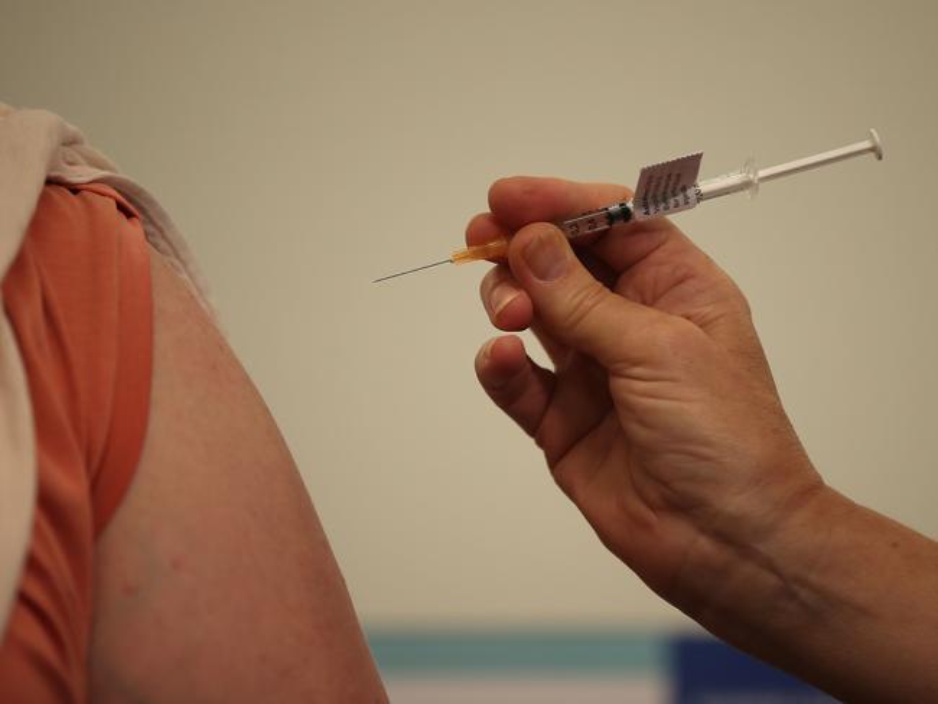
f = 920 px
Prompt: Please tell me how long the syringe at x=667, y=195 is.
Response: approx. 13.2 cm

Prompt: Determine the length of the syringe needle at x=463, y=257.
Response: approx. 3.7 cm

